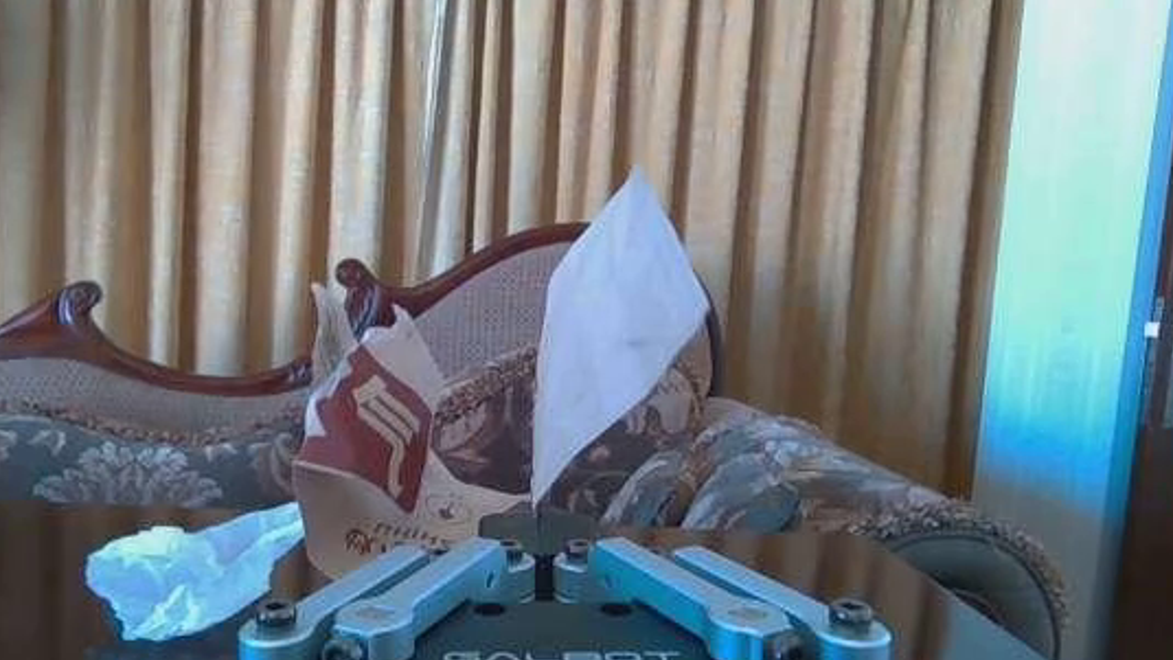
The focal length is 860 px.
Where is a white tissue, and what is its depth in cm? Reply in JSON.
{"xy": [172, 582], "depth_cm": 45.7}
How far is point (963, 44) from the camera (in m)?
2.413
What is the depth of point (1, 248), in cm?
227.7
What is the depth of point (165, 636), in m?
0.436
